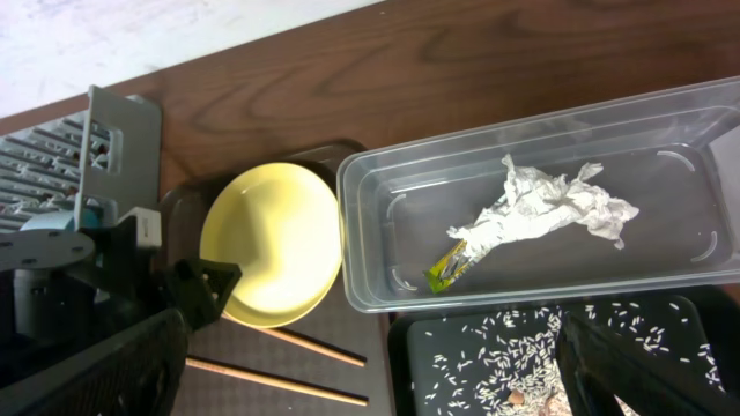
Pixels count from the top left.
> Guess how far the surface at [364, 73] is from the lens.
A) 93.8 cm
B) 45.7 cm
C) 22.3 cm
B
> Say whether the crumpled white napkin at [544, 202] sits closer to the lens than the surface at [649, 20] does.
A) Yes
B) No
A
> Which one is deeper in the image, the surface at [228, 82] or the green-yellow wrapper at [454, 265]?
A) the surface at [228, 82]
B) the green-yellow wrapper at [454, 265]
A
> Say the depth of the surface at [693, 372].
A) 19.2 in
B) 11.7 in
B
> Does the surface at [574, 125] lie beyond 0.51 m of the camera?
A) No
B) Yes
A
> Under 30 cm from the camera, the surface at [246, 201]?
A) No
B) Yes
A
